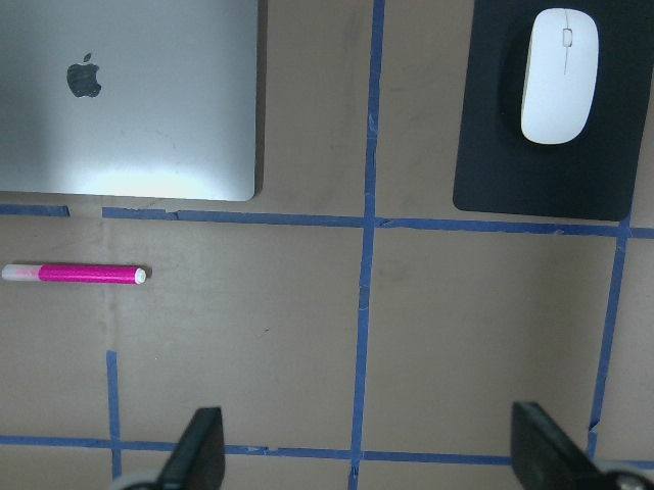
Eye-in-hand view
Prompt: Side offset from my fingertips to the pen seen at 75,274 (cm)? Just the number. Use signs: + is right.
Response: -25.0

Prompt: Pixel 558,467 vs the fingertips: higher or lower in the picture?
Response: lower

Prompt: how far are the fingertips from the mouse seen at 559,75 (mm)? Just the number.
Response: 360

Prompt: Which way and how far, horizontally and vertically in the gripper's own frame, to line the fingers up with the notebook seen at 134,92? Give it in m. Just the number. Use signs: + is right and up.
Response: (-0.184, 0.163)

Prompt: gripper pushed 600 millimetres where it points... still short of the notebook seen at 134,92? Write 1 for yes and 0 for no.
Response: 0

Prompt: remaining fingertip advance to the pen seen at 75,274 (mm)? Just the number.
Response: 285

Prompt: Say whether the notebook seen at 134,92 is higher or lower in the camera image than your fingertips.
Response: higher

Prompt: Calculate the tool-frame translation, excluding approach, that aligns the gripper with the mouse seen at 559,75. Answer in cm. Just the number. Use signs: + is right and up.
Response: (18.1, 17.3)

